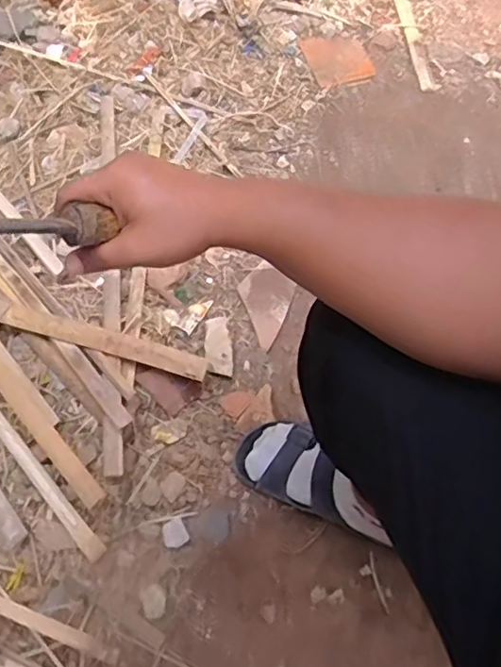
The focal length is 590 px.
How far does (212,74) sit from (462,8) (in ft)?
2.03

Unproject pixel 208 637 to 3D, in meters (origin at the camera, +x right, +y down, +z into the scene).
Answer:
(-0.056, 0.361, 0.775)

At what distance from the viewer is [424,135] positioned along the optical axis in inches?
43.24

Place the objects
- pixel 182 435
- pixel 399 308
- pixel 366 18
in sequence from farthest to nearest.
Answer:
pixel 366 18 → pixel 182 435 → pixel 399 308

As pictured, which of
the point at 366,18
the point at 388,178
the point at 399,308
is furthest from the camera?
the point at 366,18

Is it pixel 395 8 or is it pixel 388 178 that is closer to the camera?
pixel 388 178

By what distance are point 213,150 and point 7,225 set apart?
77.2 cm

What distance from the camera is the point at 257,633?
782mm

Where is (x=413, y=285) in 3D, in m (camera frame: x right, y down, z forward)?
(0.104, -0.034, 0.394)

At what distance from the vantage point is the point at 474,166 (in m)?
1.09

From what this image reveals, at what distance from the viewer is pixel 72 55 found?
115.8 centimetres

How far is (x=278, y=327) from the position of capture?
931 millimetres

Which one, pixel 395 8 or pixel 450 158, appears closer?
pixel 450 158

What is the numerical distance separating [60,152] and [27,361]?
0.42m

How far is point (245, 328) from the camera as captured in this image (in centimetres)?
93.4

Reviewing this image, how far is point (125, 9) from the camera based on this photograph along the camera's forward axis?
1.22m

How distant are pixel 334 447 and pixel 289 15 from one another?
3.581 feet

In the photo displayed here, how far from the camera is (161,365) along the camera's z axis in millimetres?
852

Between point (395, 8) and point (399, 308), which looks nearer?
point (399, 308)

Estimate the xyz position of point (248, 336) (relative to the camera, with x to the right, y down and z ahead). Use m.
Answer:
(-0.006, -0.001, 0.930)

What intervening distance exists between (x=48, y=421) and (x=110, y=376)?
0.10 m

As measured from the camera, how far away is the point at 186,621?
2.556 ft

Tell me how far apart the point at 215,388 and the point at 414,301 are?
20.76 inches
